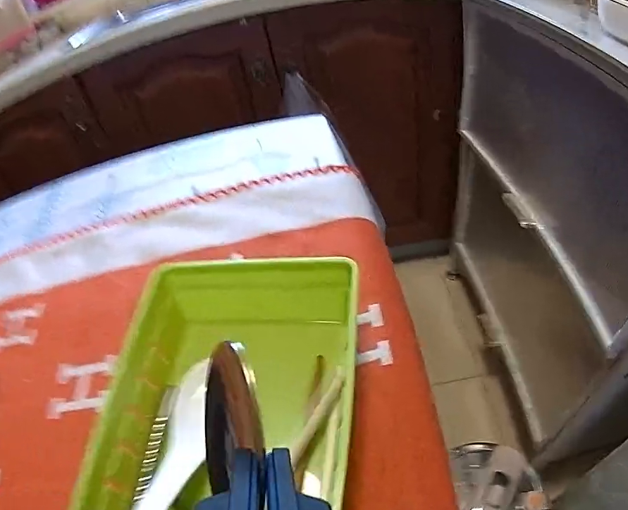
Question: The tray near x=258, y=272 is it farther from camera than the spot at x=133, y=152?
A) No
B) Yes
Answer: A

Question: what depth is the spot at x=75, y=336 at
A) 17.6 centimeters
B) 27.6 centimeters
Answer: B

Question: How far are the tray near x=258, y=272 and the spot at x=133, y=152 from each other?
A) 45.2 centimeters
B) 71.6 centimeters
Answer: B

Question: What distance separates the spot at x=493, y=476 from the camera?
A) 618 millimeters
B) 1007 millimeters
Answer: A

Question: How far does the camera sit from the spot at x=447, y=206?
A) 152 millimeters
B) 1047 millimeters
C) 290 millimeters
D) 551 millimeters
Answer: B

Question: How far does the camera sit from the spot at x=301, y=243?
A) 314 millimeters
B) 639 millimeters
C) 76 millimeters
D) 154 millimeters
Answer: A

